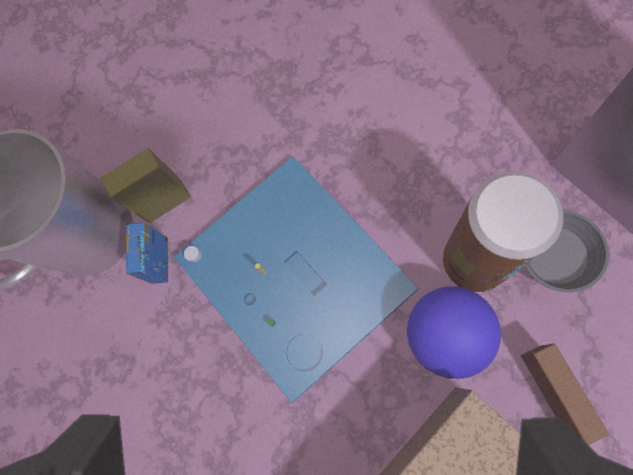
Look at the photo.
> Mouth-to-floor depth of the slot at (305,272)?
7 millimetres
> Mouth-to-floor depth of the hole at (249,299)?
5 millimetres
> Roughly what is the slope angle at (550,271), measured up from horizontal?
0 degrees
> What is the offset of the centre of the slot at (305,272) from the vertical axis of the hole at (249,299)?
50 millimetres
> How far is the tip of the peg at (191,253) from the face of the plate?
8 millimetres
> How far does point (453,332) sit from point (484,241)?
80 millimetres
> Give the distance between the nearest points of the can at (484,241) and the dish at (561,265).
4 millimetres
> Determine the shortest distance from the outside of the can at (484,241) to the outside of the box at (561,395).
54 millimetres
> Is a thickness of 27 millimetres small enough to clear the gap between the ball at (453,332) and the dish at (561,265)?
Yep
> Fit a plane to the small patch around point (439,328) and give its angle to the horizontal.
24 degrees
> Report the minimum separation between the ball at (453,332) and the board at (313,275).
15 millimetres
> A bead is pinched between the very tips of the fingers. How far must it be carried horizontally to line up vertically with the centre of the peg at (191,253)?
182 millimetres
